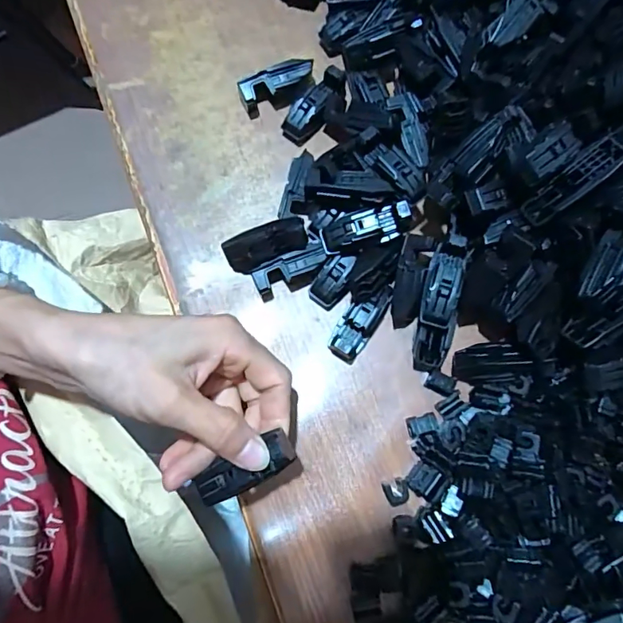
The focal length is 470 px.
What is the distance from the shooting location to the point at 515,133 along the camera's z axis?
26.6 centimetres

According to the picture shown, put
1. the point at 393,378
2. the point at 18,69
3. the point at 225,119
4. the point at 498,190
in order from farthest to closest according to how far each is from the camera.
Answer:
the point at 18,69, the point at 225,119, the point at 393,378, the point at 498,190

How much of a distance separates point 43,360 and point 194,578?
0.181m

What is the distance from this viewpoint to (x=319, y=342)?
0.295 meters

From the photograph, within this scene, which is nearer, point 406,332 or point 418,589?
point 418,589

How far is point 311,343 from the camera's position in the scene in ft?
0.968

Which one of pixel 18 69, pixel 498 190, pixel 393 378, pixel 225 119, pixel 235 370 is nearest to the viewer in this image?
pixel 235 370

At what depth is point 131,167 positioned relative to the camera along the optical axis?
0.314 m

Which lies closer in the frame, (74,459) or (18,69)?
(74,459)

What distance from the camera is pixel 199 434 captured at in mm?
209

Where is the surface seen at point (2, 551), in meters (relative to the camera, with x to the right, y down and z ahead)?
(-0.175, 0.136, 0.266)

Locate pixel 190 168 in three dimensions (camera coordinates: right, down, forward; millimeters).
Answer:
(-81, -96, 315)

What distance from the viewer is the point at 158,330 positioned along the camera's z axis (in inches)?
8.54

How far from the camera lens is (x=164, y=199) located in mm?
309

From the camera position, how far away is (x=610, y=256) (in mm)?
234

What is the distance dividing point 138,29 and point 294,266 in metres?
0.213

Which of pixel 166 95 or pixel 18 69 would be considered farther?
pixel 18 69

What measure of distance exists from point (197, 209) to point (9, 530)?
22.1 cm

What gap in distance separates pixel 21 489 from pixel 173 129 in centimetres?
24.7

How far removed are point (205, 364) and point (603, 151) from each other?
0.752ft

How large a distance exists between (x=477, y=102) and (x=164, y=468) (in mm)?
275

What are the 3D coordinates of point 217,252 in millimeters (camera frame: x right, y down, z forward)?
(-61, -39, 305)

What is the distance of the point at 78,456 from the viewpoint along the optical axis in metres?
0.295
